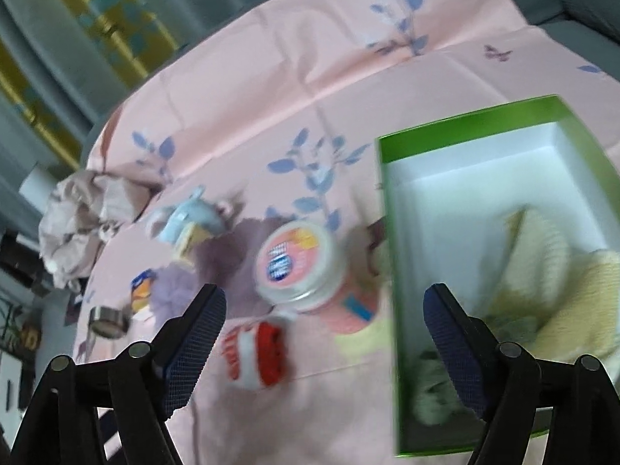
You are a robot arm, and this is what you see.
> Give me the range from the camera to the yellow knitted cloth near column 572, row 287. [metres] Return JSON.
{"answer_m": 0.154}
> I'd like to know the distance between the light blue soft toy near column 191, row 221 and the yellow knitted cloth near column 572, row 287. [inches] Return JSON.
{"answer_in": 15.8}
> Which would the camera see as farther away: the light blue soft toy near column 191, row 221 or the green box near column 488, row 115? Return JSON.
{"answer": "light blue soft toy"}
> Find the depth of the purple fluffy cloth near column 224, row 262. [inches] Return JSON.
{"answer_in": 13.4}
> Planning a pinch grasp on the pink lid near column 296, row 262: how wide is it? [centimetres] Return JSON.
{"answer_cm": 6.3}
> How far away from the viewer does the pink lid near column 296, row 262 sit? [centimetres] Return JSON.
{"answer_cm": 20.0}
